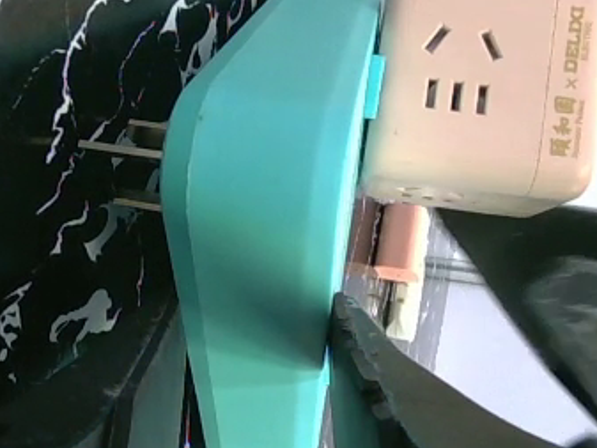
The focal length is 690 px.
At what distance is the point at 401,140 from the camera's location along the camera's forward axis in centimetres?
17.3

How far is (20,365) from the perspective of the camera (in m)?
0.12

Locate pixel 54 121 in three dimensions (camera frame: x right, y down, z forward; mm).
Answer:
(-43, -18, 120)

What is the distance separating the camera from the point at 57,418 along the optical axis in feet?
0.26

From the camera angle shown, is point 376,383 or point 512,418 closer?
point 376,383

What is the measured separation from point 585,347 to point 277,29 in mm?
93

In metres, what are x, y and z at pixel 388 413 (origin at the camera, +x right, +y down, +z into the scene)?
(0.011, 0.024, 0.087)

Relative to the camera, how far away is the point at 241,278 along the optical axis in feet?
0.41

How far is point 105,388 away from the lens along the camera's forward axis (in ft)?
0.30

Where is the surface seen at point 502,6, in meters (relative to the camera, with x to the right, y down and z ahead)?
(0.052, -0.056, 0.179)

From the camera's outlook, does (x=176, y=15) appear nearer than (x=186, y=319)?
No

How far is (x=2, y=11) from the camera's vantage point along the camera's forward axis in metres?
0.10

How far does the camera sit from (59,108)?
0.397ft

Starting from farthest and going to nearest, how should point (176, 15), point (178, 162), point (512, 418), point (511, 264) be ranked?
point (512, 418) → point (511, 264) → point (176, 15) → point (178, 162)

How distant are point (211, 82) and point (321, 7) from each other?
6.5cm

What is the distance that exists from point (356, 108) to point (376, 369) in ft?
0.16

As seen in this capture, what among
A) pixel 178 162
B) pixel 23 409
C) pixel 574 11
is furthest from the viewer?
pixel 574 11

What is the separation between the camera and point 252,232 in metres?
0.12

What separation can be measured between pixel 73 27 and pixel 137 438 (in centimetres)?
7.4

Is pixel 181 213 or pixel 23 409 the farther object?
pixel 181 213

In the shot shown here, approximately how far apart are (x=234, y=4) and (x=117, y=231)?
0.256ft

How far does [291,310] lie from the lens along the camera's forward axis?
13.0 cm

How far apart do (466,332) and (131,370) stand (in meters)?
1.02
